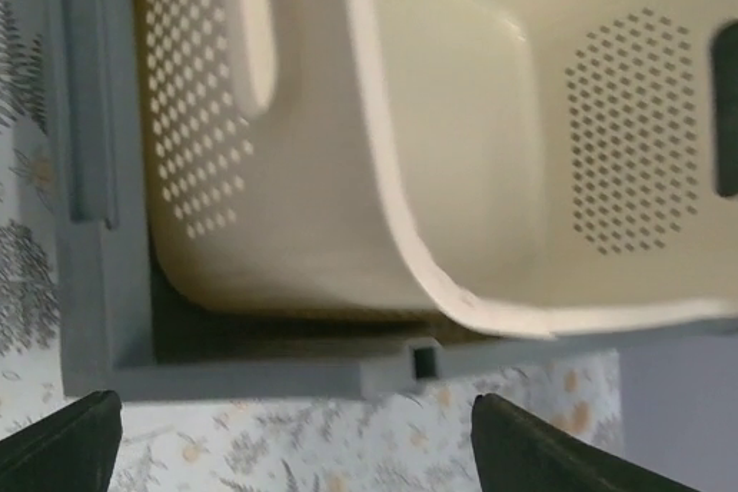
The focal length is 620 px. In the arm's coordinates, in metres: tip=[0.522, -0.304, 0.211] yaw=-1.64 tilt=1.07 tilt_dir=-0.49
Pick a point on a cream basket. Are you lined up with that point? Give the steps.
Cream basket: at (498, 165)
Where the gripper would land if lowered vertically: (143, 389)
Offset right in the image: about 0.325 m
Offset up in the image: about 0.168 m
Image right, in the arm's axes = (cos(yaw), sin(yaw)) = (cos(-1.64), sin(-1.64)) = (-0.069, -0.998)
Image up, in the arm's axes = (-sin(yaw), cos(yaw)) = (0.998, -0.069)
Move = offset right * image right + offset up * image up = 0.325 * (-0.069, -0.998) + 0.168 * (0.998, -0.069) = (0.145, -0.336) m
Target = tip + move = (0.522, -0.304) + (0.145, -0.336) = (0.667, -0.640) m
Length of the move = sqrt(0.145^2 + (-0.336)^2) = 0.366 m
Lined up (within 0.02 m)? 0.366 >= 0.02, so no
